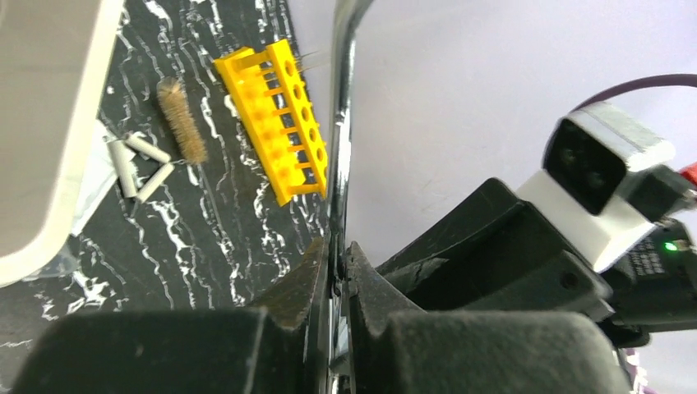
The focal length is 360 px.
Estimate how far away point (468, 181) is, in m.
0.689
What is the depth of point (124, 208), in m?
0.341
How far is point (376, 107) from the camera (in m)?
0.699
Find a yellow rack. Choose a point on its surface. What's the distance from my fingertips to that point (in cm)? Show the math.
Where the fingertips would meet: pixel (336, 242), depth ≈ 14.9 cm
Yellow rack: pixel (279, 131), depth ≈ 56.6 cm
Ahead = object depth - fingertip depth = 56.6 - 14.9 = 41.7 cm
Right of the fingertips ≈ -9.7 cm
Down from the fingertips ≈ -12.7 cm
Distance = sqrt(ahead^2 + right^2 + down^2) = sqrt(41.7^2 + (-9.7)^2 + (-12.7)^2) = 44.7 cm
